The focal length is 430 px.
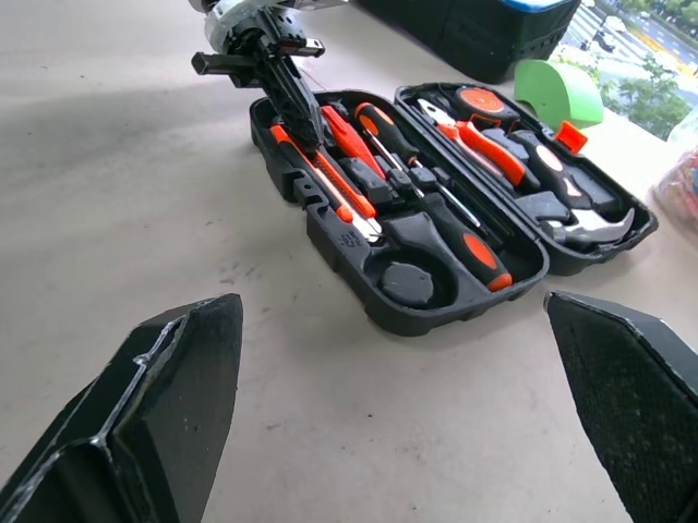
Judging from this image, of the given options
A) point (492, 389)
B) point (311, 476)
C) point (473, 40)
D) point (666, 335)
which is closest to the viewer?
point (666, 335)

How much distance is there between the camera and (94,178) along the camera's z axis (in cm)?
28.9

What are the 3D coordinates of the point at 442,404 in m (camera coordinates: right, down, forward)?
(0.051, 0.075, 0.226)

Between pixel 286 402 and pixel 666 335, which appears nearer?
pixel 666 335

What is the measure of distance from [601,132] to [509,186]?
0.749 ft

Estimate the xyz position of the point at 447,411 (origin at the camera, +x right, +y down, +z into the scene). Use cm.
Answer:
(5.4, 7.8, 22.4)

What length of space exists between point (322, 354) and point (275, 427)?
4.6 cm

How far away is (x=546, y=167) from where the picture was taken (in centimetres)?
35.8

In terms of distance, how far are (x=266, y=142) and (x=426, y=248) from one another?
0.14 m

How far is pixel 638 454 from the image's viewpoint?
0.233 feet

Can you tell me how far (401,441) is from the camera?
0.686 ft

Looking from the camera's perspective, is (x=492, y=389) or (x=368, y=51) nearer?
(x=492, y=389)

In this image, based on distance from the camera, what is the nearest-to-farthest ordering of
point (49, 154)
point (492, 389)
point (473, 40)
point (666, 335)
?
point (666, 335), point (492, 389), point (49, 154), point (473, 40)

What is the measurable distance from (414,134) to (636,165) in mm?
250

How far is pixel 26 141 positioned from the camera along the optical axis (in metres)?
0.30

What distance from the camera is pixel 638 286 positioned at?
314mm

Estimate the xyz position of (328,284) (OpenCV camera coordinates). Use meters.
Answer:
(-0.010, 0.014, 0.265)

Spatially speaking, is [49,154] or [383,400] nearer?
[383,400]

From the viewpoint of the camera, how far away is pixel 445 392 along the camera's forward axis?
0.758ft

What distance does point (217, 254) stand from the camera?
26.5 centimetres

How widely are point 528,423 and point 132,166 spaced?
303 mm

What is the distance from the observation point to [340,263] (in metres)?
0.26

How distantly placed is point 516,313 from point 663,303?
0.403 ft
